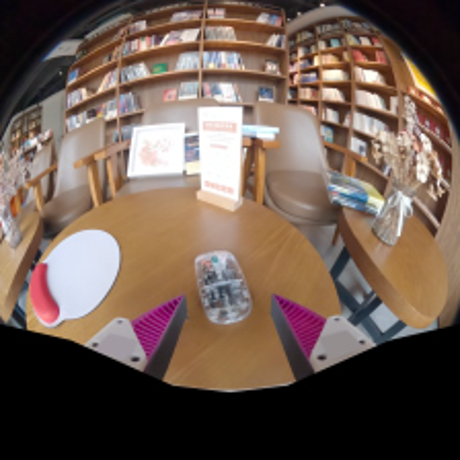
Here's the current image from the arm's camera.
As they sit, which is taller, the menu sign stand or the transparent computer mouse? menu sign stand
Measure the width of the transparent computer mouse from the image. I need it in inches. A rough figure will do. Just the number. 2
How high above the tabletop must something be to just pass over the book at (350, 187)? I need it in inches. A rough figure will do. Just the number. 2
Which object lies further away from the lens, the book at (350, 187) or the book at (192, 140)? book at (192, 140)
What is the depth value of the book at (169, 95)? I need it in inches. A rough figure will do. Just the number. 58
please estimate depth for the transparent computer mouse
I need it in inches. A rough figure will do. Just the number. 8
